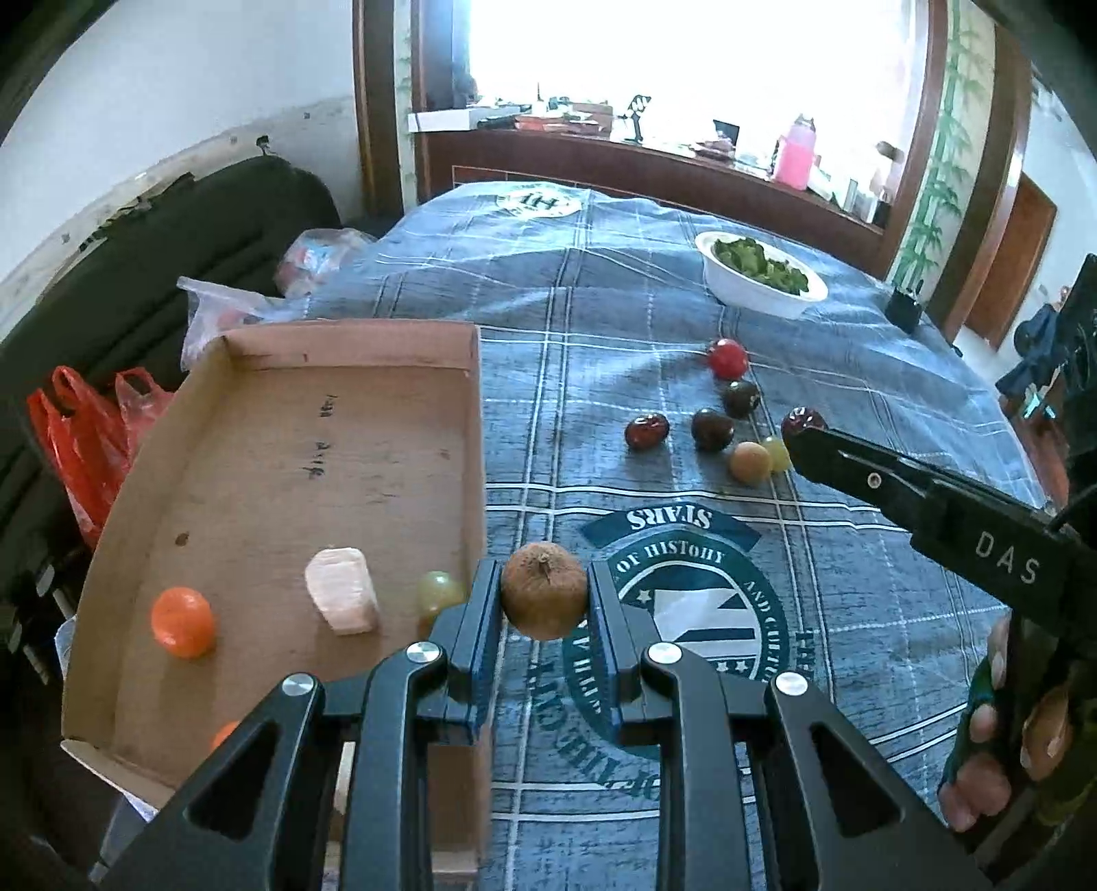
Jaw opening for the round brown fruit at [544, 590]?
About 23 mm.
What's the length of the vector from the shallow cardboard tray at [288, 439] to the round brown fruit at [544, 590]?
About 209 mm.
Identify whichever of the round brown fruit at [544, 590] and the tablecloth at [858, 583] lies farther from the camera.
The tablecloth.
